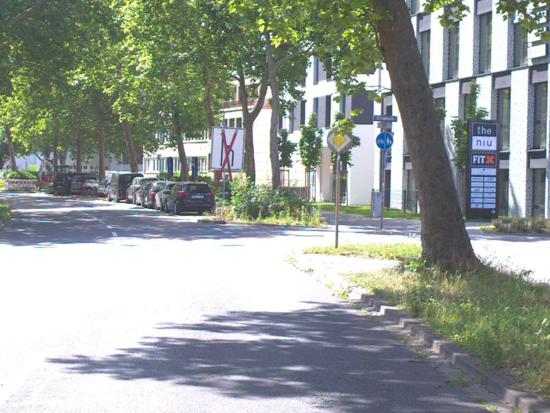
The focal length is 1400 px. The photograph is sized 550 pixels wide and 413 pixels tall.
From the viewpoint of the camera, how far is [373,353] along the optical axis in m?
13.1

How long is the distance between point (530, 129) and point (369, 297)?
42016mm

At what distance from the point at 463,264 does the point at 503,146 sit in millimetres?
33337

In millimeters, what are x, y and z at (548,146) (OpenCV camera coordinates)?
(11415, -2466, 58520)

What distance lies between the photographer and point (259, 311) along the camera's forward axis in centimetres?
1713

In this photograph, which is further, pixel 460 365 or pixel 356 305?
pixel 356 305

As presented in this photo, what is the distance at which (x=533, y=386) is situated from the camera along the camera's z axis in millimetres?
10207

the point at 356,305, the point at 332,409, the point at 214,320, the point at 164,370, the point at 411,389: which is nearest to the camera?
the point at 332,409

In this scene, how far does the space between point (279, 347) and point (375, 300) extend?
5.15 m

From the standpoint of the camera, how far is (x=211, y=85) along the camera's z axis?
78776mm

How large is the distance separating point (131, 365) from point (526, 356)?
336cm

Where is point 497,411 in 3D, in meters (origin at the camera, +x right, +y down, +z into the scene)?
(1.53, 1.40, 9.68)

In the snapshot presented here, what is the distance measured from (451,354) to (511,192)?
167ft

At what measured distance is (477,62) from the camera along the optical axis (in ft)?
216

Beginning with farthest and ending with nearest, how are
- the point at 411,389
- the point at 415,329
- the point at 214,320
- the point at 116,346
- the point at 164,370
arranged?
1. the point at 214,320
2. the point at 415,329
3. the point at 116,346
4. the point at 164,370
5. the point at 411,389

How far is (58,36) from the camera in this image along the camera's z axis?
59.9m

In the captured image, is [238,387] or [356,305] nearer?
[238,387]

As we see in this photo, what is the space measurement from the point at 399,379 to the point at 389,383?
259mm

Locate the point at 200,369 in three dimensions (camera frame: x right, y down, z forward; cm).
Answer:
(-62, 136, 1175)

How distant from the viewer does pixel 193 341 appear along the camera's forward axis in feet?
45.3

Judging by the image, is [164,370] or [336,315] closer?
[164,370]

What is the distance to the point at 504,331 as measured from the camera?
13.3m

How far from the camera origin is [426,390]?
10645mm
